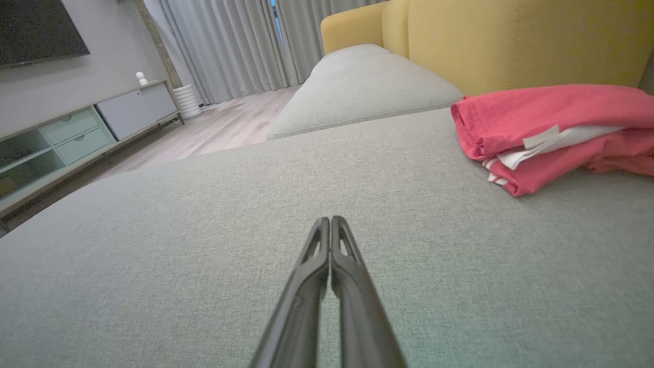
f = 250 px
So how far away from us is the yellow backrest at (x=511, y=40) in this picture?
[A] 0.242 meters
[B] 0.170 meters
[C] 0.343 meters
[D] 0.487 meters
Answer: D
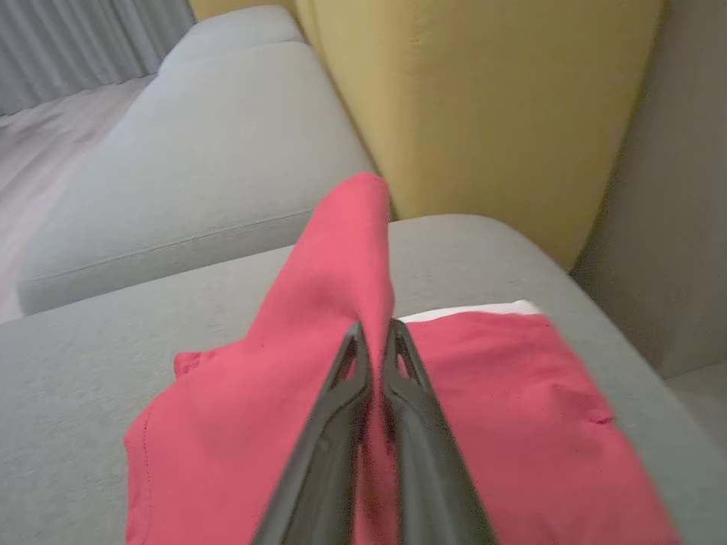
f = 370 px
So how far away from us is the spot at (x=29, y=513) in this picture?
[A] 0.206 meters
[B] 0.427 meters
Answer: A
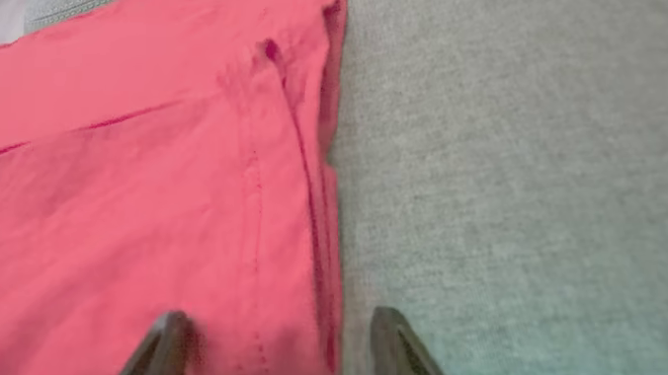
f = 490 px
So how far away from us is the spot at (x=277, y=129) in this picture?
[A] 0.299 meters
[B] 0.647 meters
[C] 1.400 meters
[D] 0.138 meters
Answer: D
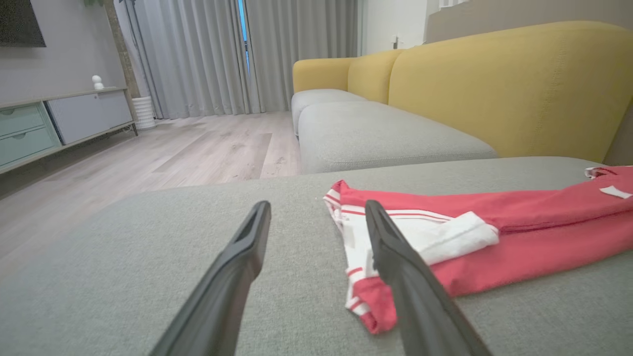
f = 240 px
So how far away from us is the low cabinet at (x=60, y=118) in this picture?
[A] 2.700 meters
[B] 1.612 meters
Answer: B
